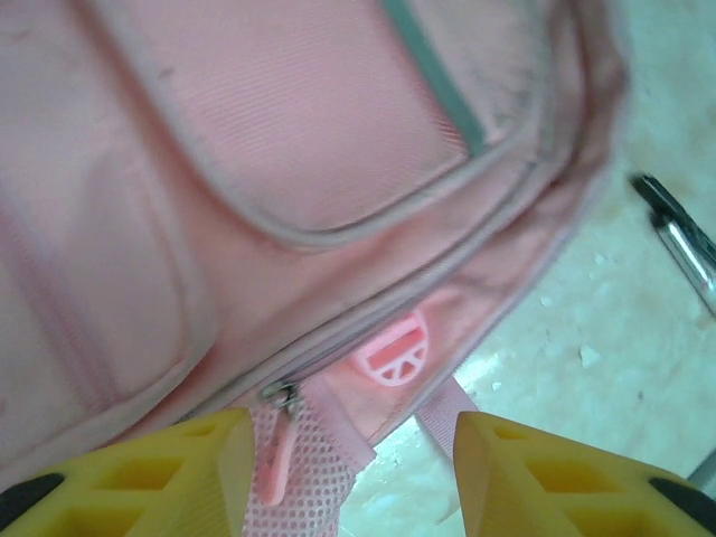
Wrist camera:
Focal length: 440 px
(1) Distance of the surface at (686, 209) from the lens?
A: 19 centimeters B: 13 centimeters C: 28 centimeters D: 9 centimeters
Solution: C
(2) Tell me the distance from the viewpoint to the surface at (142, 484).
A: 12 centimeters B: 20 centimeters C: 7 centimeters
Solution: C
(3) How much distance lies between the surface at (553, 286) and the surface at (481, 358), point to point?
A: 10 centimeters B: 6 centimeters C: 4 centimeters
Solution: B
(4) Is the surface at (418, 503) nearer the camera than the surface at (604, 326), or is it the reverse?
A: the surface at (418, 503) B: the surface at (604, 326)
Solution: A
